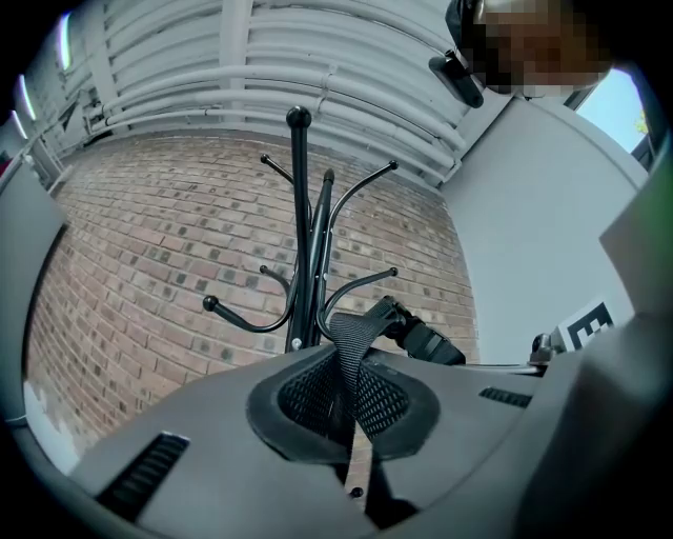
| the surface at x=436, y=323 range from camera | 62.1 cm. |
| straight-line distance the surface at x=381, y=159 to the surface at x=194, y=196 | 121.4 cm. |
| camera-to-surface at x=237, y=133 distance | 81.4 cm. |
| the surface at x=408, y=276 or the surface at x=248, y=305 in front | The surface at x=248, y=305. |
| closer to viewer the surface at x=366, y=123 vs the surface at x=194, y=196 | The surface at x=194, y=196. |
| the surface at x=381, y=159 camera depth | 104.4 cm. |
